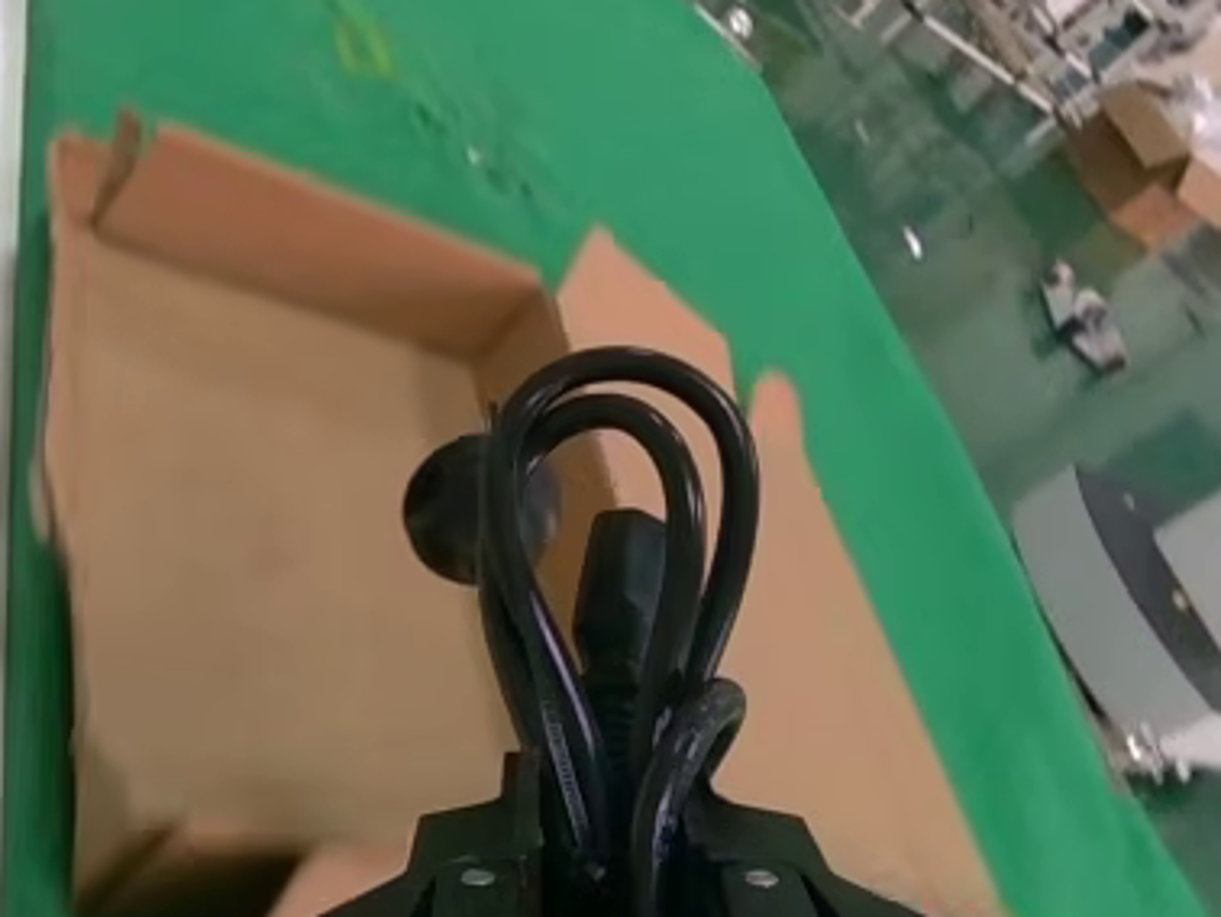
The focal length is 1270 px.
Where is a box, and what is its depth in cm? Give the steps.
Location: (1132, 156)
Edge pixels: (1096, 116), (1194, 228)
Apparent size = √((1194 - 1096)² + (228 - 116)²) = 149 px
Actual size ≈ 60.7 cm
Depth = focal length × actual size / apparent size = 1270 × 60.7 / 149 = 517.4 cm
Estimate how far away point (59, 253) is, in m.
0.383
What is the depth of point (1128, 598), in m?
2.152
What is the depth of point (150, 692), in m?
0.350
